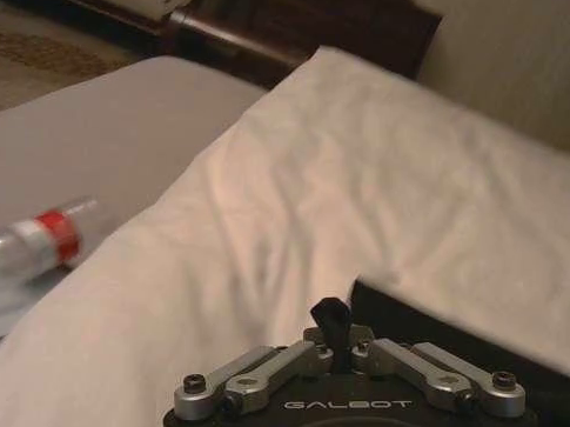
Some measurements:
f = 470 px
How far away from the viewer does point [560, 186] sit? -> About 100.0 centimeters from the camera.
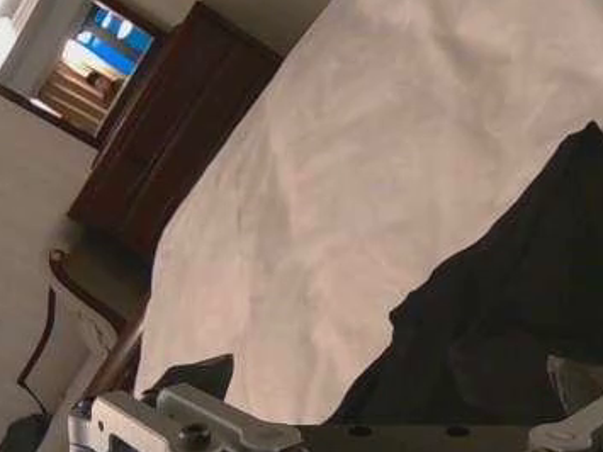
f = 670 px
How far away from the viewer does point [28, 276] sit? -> About 365.1 centimeters from the camera.
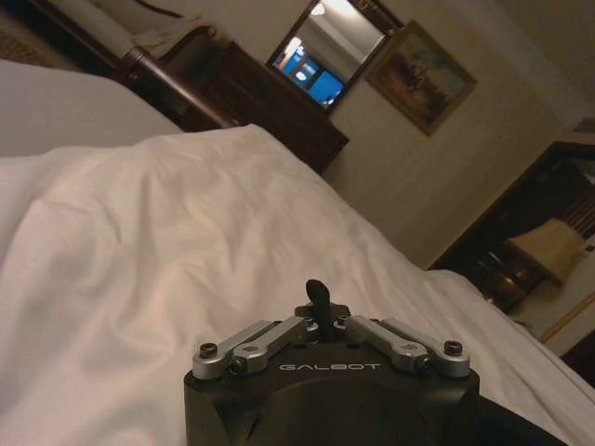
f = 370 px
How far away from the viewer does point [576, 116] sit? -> About 332.7 centimeters from the camera.
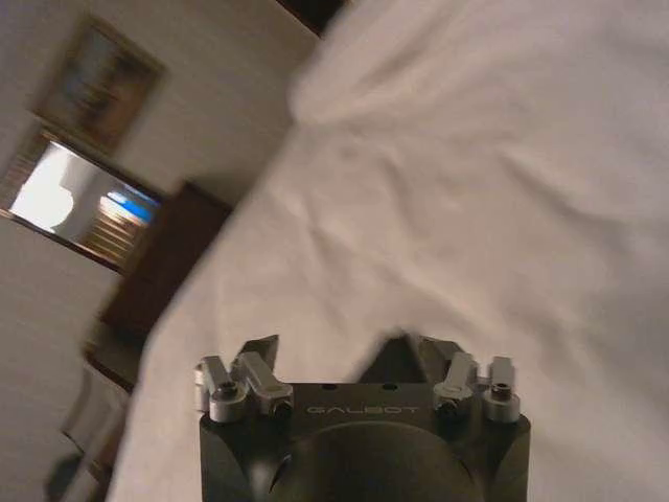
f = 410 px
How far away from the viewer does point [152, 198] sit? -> About 314.9 centimeters from the camera.
